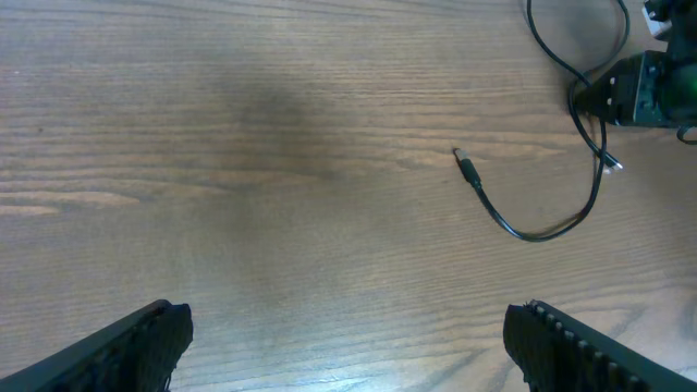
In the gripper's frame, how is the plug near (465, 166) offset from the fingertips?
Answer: right: 4.7 inches, down: 2.5 inches, forward: 11.0 inches
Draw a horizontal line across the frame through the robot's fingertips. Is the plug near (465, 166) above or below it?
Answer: above
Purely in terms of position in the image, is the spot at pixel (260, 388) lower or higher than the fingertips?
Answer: lower
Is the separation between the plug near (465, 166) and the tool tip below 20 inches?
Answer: yes
